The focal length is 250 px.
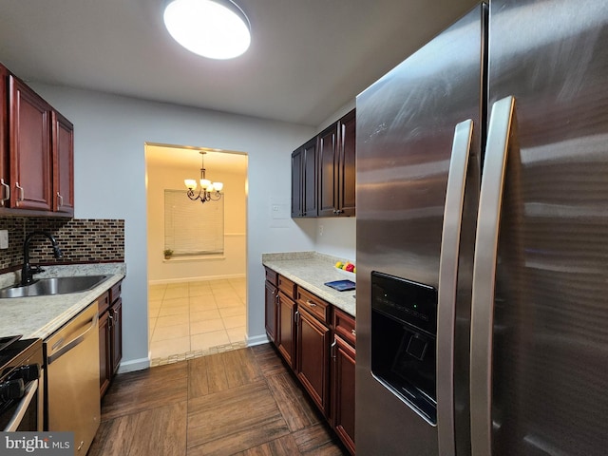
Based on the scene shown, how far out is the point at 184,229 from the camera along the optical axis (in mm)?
5375

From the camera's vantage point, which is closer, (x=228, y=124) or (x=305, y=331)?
(x=305, y=331)

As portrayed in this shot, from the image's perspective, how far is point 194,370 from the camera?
2.28 metres

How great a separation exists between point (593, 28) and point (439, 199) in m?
0.38

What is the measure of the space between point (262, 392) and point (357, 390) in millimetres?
1259

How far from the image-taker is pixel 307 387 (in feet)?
5.92

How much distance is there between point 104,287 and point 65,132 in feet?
4.31

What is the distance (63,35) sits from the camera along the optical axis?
1507 mm

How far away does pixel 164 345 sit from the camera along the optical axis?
8.86 ft

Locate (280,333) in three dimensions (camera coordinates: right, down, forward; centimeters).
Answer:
(-22, 101, 238)

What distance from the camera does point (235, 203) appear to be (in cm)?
587

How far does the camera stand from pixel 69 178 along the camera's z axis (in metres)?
2.06

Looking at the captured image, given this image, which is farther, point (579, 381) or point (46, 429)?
point (46, 429)

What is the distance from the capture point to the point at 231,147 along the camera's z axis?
265 cm

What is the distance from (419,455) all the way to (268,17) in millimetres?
2010

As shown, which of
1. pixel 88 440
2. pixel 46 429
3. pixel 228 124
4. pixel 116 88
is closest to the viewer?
pixel 46 429

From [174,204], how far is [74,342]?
4.43m

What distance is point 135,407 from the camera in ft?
5.98

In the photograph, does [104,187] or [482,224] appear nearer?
[482,224]

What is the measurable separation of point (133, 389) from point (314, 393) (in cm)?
151

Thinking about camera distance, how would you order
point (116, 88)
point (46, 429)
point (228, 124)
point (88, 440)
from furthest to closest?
1. point (228, 124)
2. point (116, 88)
3. point (88, 440)
4. point (46, 429)

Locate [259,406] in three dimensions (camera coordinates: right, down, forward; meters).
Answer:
(-0.33, 1.31, 1.83)

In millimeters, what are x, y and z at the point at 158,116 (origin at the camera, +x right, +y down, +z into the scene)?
(-1391, -1065, 2369)
